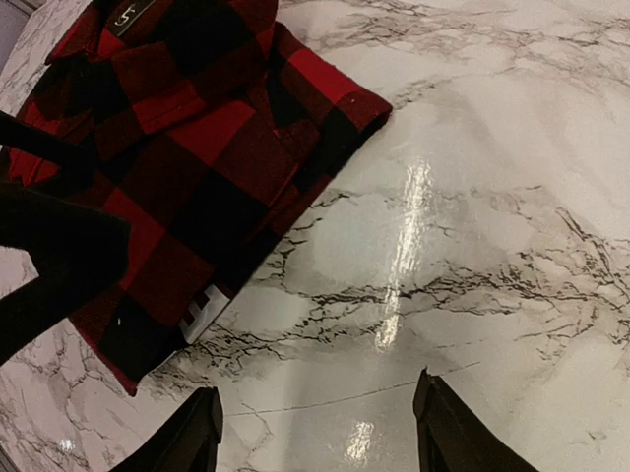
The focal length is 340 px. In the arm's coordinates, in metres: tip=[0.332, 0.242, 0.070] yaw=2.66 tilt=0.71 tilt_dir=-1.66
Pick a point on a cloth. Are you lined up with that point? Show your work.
Cloth: pixel (220, 127)
Spot straight below the gripper: (349, 367)
Gap right in the image ~ -0.055 m
Gap up in the image ~ 0.117 m
Image right, in the arm's axes = (cos(yaw), sin(yaw)) = (cos(2.66), sin(2.66)) = (-0.886, 0.463)
Image up, in the arm's axes = (-sin(yaw), cos(yaw)) = (-0.463, -0.886)
Move = gap right * image right + gap up * image up = -0.055 * (-0.886, 0.463) + 0.117 * (-0.463, -0.886) = (-0.005, -0.129) m
Target = tip + move = (0.332, 0.242) + (-0.005, -0.129) = (0.327, 0.113) m
Distance to move = sqrt((-0.005)**2 + (-0.129)**2) = 0.129 m
Lined up (within 0.02 m)? 0.129 >= 0.02, so no
